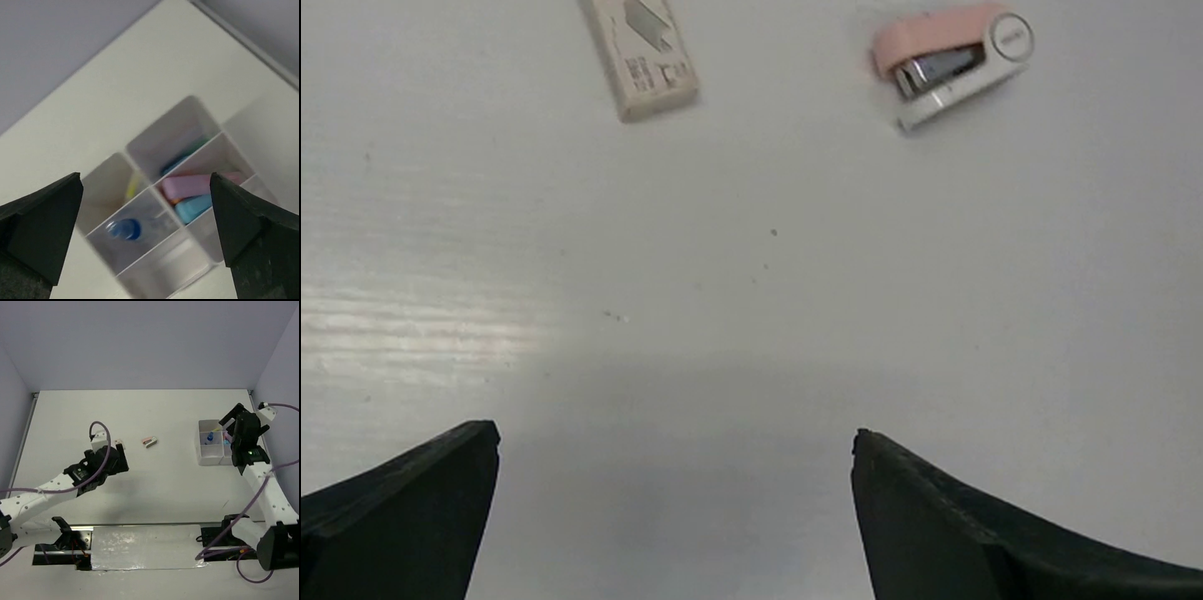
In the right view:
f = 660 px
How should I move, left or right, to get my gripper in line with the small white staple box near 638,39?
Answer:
Left.
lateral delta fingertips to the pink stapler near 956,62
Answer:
Right 11.4 centimetres.
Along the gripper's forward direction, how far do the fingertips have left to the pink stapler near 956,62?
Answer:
19.3 centimetres.
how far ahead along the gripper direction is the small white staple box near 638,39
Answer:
17.2 centimetres.
